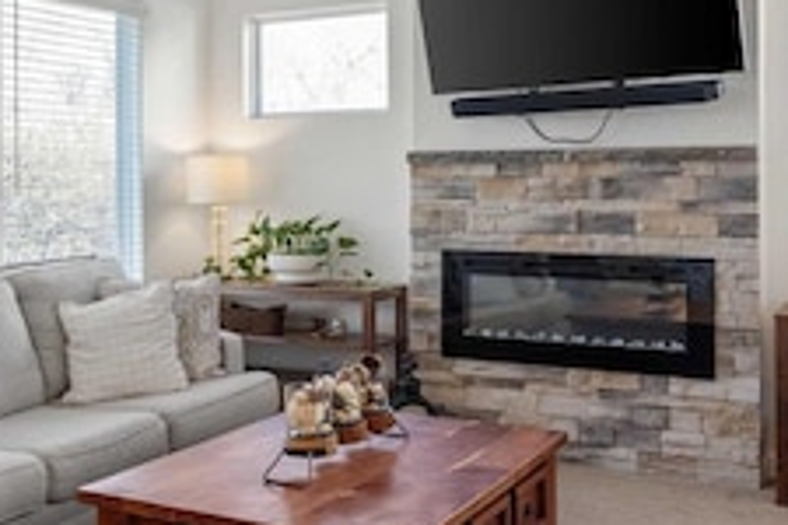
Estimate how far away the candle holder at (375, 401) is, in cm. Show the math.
Endpoints: (369, 353), (369, 435)
True size ≈ 23.9 cm
Size in the image = 435 − 353 = 82 px
Focal length ≈ 1100 px
Distance from the camera = focal length × true size ÷ size in the image = 1100 × 23.9 ÷ 82 = 320.6 cm
